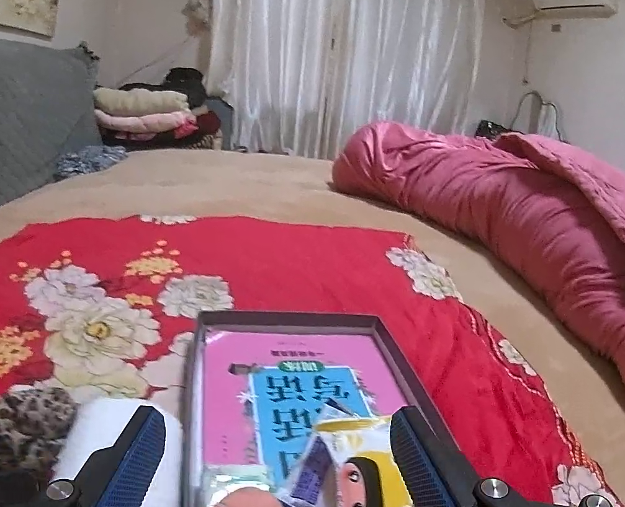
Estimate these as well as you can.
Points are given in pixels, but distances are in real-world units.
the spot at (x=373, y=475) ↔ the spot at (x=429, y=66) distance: 10.7 feet
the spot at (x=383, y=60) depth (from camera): 9.0 feet
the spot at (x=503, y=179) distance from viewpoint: 2.8 feet
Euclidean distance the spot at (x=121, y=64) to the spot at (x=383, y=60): 6.6 feet
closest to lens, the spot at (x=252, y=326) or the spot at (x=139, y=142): the spot at (x=252, y=326)
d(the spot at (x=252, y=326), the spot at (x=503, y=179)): 2.4 feet
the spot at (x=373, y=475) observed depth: 0.8 feet
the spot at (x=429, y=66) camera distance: 9.3 feet
